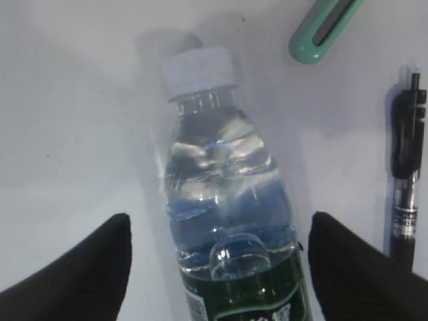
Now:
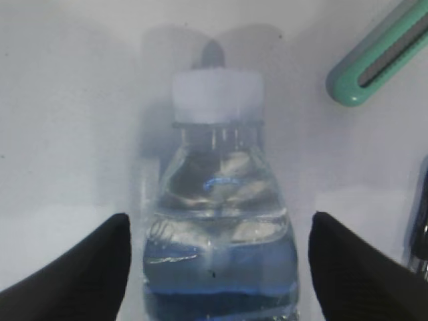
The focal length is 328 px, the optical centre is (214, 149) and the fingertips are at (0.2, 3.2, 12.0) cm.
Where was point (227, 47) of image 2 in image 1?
[204, 36]
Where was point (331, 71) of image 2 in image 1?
[291, 39]
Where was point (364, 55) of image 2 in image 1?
[313, 21]
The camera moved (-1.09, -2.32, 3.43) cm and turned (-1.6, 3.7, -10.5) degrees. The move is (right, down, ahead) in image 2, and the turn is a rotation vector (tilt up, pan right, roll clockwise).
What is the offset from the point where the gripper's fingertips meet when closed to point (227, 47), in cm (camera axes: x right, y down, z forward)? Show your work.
In image 1: (204, 36)
Lens distortion: small
Without the rotation = (204, 36) rotated by (1.6, -3.7, 10.5) degrees = (205, 24)
Shift in y = 24 − 47 = -23 px
Pixels from centre = 24 − 149 = -125 px
Depth = (focal length × move down − pixels from centre × move ahead) / shift = (328 × (-2.32) − (-125) × 3.43) / (-23) = (-760.96 − (-428.75)) / (-23) = -332.21 / (-23) = 14.4 cm
Right of the camera = (x − centre x) × depth / focal length = (227 − 214) × 14.4 / 328 = 0.6 cm
Down from the camera = (y − centre y) × depth / focal length = (47 − 149) × 14.4 / 328 = -4.5 cm
From the fingertips = (right, down, depth) − fingertips = (0.6, -4.5, 14.4) − (0.2, 3.2, 12.0) = (0.4, -7.7, 2.4) cm
Is that point where the fingertips would close? no
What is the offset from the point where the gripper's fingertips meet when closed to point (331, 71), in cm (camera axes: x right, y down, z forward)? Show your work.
In image 1: (291, 39)
Lens distortion: small
Without the rotation = (291, 39) rotated by (1.6, -3.7, 10.5) degrees = (289, 44)
Shift in x = 289 − 331 = -42 px
Pixels from centre = 289 − 214 = 75 px
Depth = (focal length × move right − pixels from centre × move ahead) / shift = (328 × (-1.09) − 75 × 3.43) / (-42) = (-357.52 − 257.25) / (-42) = -614.77 / (-42) = 14.6 cm
Right of the camera = (x − centre x) × depth / focal length = (331 − 214) × 14.6 / 328 = 5.2 cm
Down from the camera = (y − centre y) × depth / focal length = (71 − 149) × 14.6 / 328 = -3.5 cm
From the fingertips = (right, down, depth) − fingertips = (5.2, -3.5, 14.6) − (0.2, 3.2, 12.0) = (5.0, -6.7, 2.6) cm
Is that point where the fingertips would close? no
